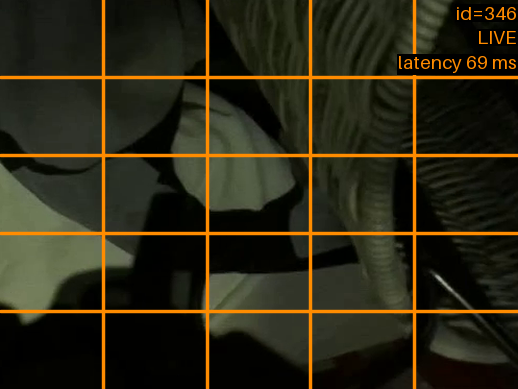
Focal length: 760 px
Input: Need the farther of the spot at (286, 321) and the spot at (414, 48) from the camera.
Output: the spot at (286, 321)
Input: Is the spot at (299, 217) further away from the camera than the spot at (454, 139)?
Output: yes
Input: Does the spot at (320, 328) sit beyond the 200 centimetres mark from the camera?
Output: no
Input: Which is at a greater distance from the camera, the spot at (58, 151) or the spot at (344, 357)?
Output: the spot at (344, 357)
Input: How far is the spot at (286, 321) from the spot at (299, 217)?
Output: 26.5 centimetres
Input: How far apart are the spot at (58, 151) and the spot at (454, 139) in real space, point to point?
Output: 20.2 centimetres
